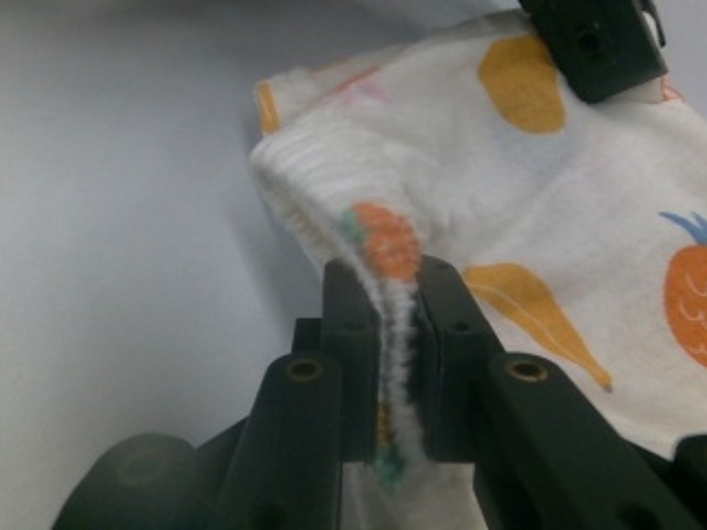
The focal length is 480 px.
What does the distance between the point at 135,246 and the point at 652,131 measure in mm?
145

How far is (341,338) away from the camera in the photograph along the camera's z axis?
7.6 centimetres

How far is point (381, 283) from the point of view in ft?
0.29

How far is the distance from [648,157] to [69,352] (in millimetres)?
157

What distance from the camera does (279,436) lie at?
0.06 metres

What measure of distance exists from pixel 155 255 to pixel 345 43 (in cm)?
9.7

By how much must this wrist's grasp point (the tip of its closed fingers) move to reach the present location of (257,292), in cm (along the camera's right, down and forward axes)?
(-3.1, 0.1, 1.0)

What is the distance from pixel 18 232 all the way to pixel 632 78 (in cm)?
16.5

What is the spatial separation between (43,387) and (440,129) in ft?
0.38

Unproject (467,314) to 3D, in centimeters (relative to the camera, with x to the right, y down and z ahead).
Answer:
(1.9, 0.8, 7.9)

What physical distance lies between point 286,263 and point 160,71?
8.1cm

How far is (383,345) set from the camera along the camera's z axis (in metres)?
0.09

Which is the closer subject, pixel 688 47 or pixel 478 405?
pixel 478 405

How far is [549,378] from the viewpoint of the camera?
6.7 centimetres

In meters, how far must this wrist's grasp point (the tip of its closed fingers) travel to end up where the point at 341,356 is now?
0.04

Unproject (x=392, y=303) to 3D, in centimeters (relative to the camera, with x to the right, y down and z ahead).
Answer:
(0.7, 0.7, 8.8)

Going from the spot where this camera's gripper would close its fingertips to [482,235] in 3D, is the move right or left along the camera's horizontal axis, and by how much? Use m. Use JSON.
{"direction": "right", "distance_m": 0.025}

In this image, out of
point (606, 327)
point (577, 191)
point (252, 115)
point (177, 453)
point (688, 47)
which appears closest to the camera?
point (177, 453)

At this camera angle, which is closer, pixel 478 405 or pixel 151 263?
pixel 478 405

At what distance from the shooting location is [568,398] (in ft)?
0.21

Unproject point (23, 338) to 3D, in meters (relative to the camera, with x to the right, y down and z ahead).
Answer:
(-0.079, 0.018, 0.112)

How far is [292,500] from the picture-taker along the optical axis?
0.05 metres

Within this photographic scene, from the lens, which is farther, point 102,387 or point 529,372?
point 102,387

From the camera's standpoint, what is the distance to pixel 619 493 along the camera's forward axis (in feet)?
0.16

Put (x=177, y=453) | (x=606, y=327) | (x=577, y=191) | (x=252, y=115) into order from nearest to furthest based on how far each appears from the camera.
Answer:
(x=177, y=453), (x=606, y=327), (x=577, y=191), (x=252, y=115)

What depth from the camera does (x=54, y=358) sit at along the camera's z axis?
111mm

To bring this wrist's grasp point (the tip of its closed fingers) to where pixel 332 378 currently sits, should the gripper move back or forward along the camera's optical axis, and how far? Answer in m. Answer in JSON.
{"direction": "back", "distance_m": 0.045}
